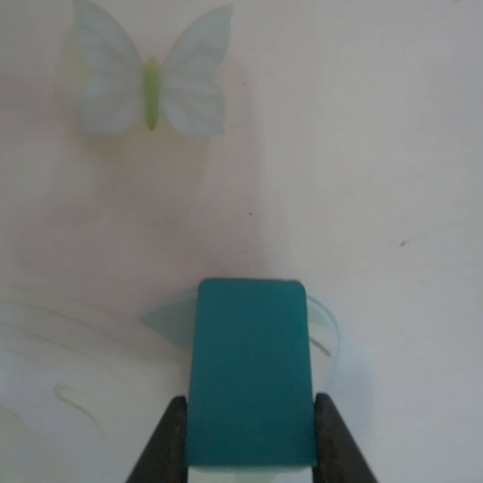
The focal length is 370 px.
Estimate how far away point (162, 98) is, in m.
0.101
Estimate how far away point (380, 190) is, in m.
0.105
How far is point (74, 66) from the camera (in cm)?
10.0
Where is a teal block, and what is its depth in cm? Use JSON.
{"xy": [251, 427], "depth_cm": 8.5}
